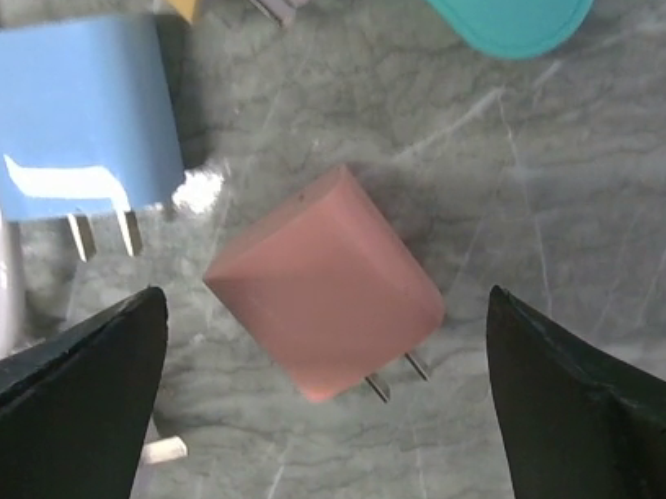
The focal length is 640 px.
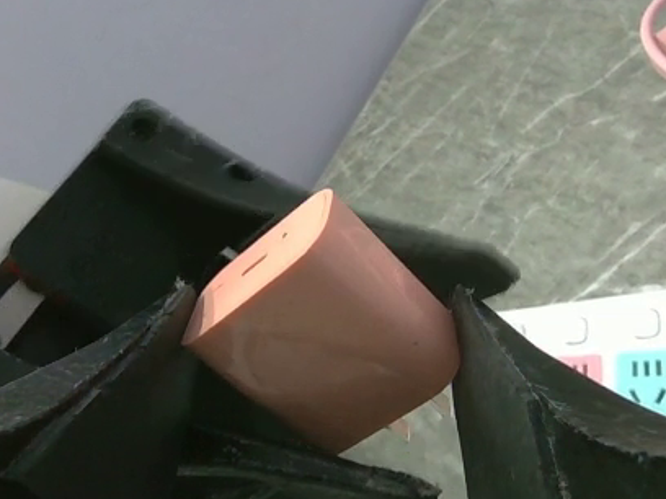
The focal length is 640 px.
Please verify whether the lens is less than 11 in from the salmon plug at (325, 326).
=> Yes.
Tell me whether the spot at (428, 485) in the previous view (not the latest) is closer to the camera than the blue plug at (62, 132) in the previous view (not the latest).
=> No.
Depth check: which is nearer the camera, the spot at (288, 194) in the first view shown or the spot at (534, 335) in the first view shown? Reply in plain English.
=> The spot at (534, 335) in the first view shown, I think.
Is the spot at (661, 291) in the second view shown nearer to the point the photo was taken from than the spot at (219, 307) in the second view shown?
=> No.
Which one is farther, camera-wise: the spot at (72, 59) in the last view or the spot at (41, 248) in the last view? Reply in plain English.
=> The spot at (72, 59) in the last view is deeper.
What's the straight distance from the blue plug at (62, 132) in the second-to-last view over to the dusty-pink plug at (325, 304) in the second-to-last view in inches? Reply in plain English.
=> Somewhere around 2.7 in.
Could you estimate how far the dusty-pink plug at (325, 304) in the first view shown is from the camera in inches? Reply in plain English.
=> Depth: 5.8 in.
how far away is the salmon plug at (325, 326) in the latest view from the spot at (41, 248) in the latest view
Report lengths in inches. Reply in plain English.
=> Just about 3.7 in.
